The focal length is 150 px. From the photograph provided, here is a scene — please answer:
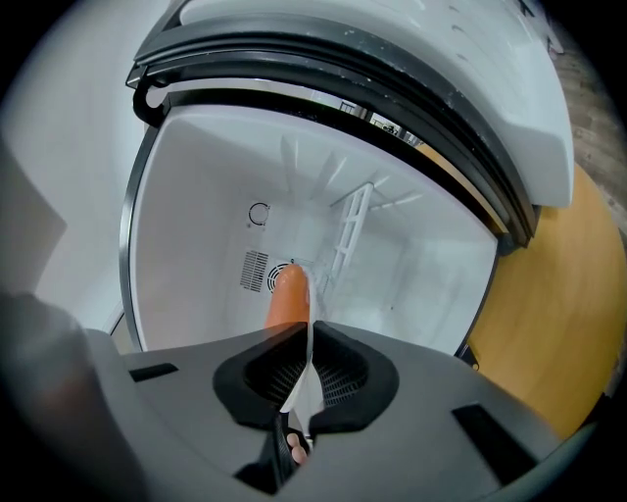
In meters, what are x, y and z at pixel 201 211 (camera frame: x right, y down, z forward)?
(-0.143, -0.049, 0.162)

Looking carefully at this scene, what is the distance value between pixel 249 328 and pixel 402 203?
1.296 feet

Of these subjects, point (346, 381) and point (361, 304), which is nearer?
point (346, 381)

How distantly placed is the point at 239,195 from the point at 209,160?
0.444ft

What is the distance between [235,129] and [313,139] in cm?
6.6

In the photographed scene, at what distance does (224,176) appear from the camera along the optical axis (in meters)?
0.179

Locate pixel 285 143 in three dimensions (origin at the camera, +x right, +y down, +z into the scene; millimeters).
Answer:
(-21, -86, 104)

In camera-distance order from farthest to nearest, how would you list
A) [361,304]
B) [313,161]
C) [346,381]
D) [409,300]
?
1. [361,304]
2. [409,300]
3. [313,161]
4. [346,381]

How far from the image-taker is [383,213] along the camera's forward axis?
20.5 centimetres

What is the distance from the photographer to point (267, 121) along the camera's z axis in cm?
8.3

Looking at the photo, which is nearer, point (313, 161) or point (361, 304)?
point (313, 161)

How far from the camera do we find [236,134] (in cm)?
9.9

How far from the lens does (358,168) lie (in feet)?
0.373

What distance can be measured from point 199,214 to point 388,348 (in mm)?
229

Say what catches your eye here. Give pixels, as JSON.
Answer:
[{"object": "sausage", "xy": [289, 299]}]

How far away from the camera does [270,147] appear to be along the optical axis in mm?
113

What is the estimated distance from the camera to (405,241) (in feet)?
1.037

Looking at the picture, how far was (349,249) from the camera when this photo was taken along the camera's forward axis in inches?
5.60
